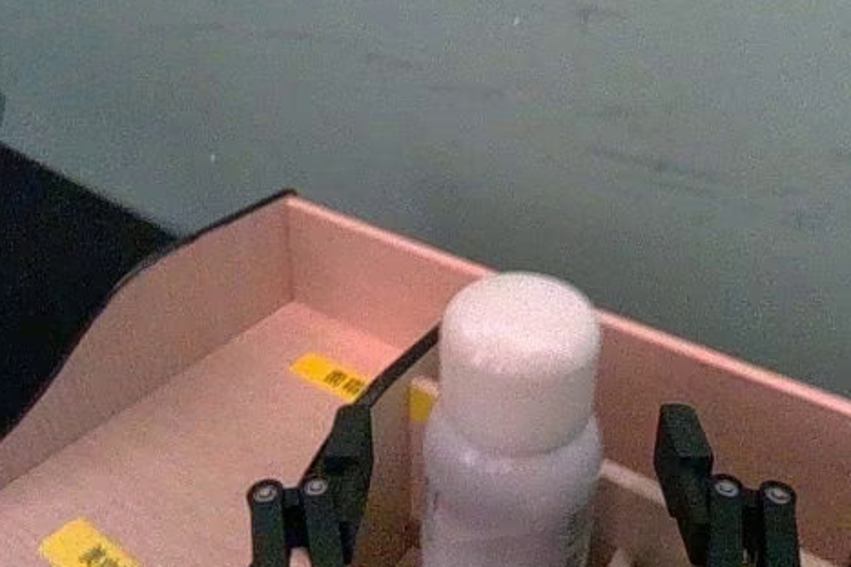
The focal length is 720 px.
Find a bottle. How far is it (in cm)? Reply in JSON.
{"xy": [509, 383], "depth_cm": 14.6}
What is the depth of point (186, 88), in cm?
48.6
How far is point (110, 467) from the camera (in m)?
0.248
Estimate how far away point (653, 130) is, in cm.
30.0
